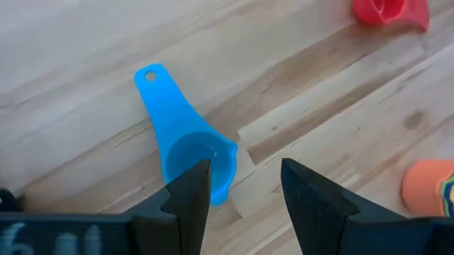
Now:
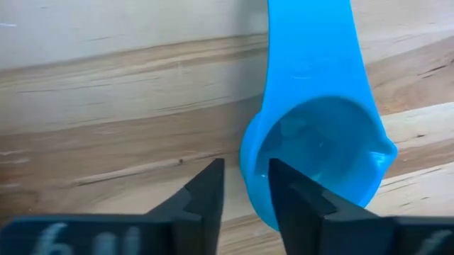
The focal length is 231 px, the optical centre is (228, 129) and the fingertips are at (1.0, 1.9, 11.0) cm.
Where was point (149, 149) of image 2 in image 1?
[125, 185]
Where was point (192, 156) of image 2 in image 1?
[147, 183]
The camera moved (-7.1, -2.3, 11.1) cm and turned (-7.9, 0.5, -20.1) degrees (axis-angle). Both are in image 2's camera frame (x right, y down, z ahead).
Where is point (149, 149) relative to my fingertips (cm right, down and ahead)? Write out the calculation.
In image 1: (125, 185)
Lens distortion: small
With the camera's turn undone = (125, 185) rotated by (7.9, -0.5, 20.1) degrees = (117, 115)
Parallax in y = 115 - 149 = -34 px
Pixels from centre = 115 - 129 = -14 px
Depth = (focal length * move down - pixels from centre * move ahead) / parallax = (231 * (-2.3) - (-14) * 11.1) / (-34) = (-531.3 - (-155.4)) / (-34) = -375.9 / (-34) = 11.1 cm
Right of the camera = (x - centre x) * depth / focal length = (149 - 228) * 11.1 / 231 = -3.8 cm
Down from the camera = (y - centre y) * depth / focal length = (149 - 129) * 11.1 / 231 = 1.0 cm
Offset = (right, down, depth) - fingertips = (-3.8, 1.0, 11.1) - (1.0, 1.9, 11.0) = (-4.8, -0.9, 0.1) cm
If I closed now, would that point be between the fingertips? maybe
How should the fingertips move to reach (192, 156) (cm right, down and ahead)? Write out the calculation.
In image 1: (147, 183)
Lens distortion: small
With the camera's turn undone = (147, 183) rotated by (7.9, -0.5, 20.1) degrees = (138, 120)
Parallax in x = 138 - 192 = -54 px
Pixels from centre = 138 - 228 = -90 px
Depth = (focal length * move right - pixels from centre * move ahead) / parallax = (231 * (-7.1) - (-90) * 11.1) / (-54) = (-1640.1 - (-999)) / (-54) = -641.1 / (-54) = 11.9 cm
Right of the camera = (x - centre x) * depth / focal length = (192 - 228) * 11.9 / 231 = -1.9 cm
Down from the camera = (y - centre y) * depth / focal length = (156 - 129) * 11.9 / 231 = 1.4 cm
Offset = (right, down, depth) - fingertips = (-1.9, 1.4, 11.9) - (1.0, 1.9, 11.0) = (-2.9, -0.5, 0.9) cm
If I closed now, would that point be between the fingertips? maybe
